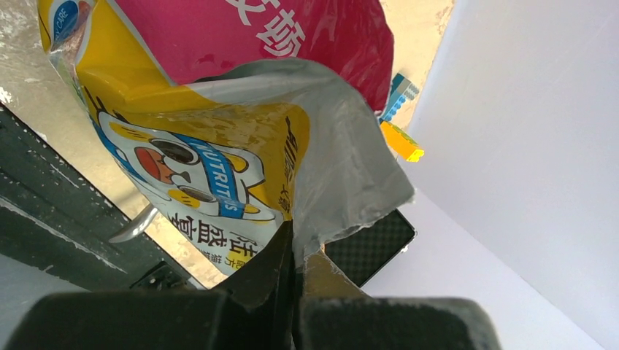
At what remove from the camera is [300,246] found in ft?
0.356

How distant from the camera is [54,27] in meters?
0.185

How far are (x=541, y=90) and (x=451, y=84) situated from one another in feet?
0.652

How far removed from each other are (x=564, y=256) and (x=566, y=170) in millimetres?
265

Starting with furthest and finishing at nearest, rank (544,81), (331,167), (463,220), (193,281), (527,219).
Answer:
(463,220) > (527,219) > (193,281) > (544,81) > (331,167)

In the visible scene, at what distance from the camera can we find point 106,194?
0.389 metres

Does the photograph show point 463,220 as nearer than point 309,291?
No

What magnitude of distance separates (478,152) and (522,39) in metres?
0.302

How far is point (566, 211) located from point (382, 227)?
1.426 feet

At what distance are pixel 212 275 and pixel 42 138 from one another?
20.80 inches

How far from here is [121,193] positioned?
15.93 inches

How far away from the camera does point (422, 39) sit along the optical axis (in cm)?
63.6

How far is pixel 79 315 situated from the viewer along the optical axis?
3.2 centimetres

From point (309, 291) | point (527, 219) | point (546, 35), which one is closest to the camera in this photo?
point (309, 291)

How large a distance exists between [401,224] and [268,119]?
0.834 m

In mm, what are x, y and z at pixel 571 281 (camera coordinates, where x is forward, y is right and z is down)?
(816, 678, 275)

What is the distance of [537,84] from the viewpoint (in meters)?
0.615

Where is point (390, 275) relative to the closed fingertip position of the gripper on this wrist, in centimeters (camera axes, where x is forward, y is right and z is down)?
(80.0, 23.7, 27.4)

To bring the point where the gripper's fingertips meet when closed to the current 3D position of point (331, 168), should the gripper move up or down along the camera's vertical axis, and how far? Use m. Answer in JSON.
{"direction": "up", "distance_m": 0.027}

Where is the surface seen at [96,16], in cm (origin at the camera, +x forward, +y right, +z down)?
(15.4, -10.9, -8.0)

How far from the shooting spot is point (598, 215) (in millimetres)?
665

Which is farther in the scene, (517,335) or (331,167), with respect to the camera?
(517,335)

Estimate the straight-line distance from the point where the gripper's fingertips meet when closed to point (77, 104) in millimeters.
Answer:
281

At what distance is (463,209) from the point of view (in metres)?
0.984

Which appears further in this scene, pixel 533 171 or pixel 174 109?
pixel 533 171

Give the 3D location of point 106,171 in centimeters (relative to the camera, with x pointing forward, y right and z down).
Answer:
(36.8, -24.6, -0.7)

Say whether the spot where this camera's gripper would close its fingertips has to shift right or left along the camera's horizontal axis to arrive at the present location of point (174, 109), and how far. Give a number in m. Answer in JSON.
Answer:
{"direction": "left", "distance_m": 0.051}
